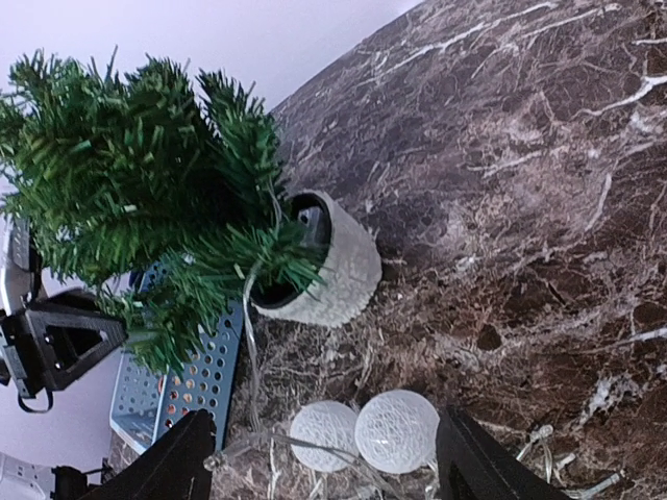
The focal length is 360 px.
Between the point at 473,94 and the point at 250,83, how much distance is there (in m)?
0.465

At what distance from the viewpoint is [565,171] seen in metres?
0.194

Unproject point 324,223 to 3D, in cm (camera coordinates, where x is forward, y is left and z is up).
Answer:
(24.4, 0.0, 1.9)

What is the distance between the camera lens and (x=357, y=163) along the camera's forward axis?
364 mm

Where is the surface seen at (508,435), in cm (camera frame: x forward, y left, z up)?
(16.2, -10.2, -10.3)

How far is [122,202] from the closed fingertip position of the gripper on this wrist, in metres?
0.124

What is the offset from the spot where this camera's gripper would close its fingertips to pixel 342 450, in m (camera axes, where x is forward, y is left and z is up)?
(0.111, -0.011, -0.076)

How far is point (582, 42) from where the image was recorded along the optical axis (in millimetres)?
207

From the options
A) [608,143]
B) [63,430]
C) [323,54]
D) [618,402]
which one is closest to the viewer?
[618,402]

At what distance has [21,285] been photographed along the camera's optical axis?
21.2 cm

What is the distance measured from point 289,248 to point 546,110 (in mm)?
219

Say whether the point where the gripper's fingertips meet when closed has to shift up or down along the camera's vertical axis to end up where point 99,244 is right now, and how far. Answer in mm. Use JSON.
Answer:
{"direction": "up", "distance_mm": 55}

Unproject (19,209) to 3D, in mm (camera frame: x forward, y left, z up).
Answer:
(134, 155, 21)

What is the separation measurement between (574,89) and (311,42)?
1.471 ft

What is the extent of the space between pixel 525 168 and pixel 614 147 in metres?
0.067

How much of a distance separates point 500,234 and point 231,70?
57.0 centimetres

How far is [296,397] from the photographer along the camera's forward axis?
0.293 meters

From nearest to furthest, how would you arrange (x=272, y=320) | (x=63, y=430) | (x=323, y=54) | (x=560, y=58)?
(x=560, y=58) → (x=272, y=320) → (x=323, y=54) → (x=63, y=430)

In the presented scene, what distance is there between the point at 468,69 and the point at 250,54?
413mm

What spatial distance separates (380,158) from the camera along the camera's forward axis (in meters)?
0.339

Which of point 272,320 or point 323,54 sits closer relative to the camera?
point 272,320

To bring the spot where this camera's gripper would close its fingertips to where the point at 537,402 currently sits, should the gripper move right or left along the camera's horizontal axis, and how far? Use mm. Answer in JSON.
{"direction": "right", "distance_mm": 115}

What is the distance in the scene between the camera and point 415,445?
169 mm

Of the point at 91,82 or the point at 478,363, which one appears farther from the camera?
the point at 478,363

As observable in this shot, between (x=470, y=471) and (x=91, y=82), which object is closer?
(x=470, y=471)

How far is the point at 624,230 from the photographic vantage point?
154mm

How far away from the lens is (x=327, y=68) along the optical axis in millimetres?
530
